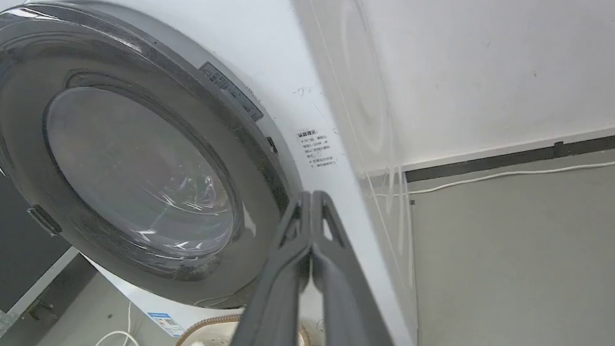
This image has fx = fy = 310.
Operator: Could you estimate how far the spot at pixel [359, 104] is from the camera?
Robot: Depth: 43 cm.
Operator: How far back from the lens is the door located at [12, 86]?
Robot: The camera is 35 cm from the door located at [12, 86].
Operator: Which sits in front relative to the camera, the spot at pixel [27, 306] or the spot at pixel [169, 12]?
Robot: The spot at pixel [169, 12].
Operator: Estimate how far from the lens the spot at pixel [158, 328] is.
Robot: Maybe 86 cm.
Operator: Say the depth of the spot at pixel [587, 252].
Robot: 59 cm.
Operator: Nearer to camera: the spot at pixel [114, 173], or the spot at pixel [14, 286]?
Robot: The spot at pixel [114, 173] is nearer the lens.
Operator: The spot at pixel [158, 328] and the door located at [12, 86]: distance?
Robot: Roughly 75 cm.
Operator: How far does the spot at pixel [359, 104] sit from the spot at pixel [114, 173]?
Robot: Straight line: 39 cm.
